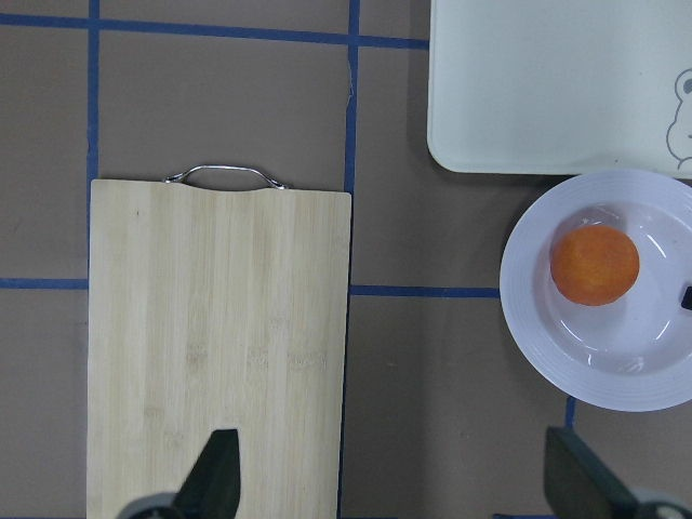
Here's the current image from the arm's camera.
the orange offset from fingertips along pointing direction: 31.2 cm
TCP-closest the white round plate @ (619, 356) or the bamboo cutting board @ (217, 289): The bamboo cutting board
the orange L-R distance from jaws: Right by 21.4 cm
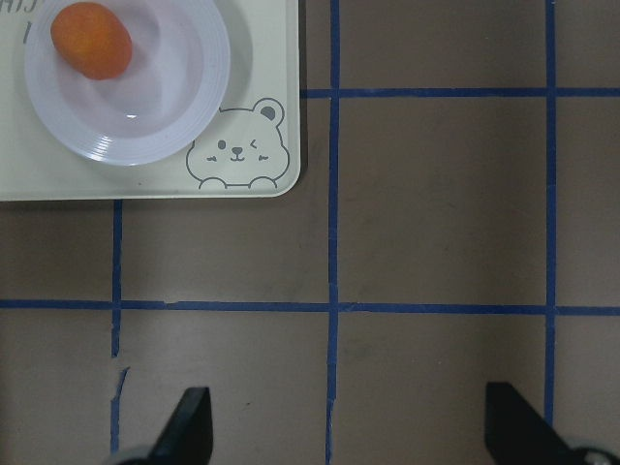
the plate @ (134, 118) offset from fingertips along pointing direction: 36.1 cm
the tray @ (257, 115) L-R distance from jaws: Left by 7.4 cm
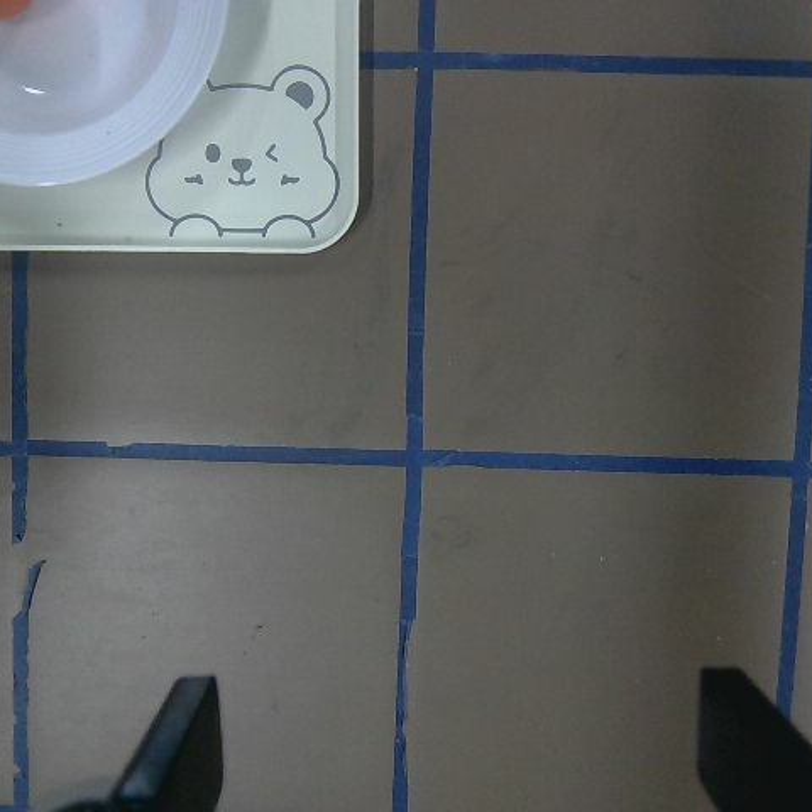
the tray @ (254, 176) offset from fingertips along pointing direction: 33.1 cm
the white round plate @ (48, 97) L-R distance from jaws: Left by 22.0 cm
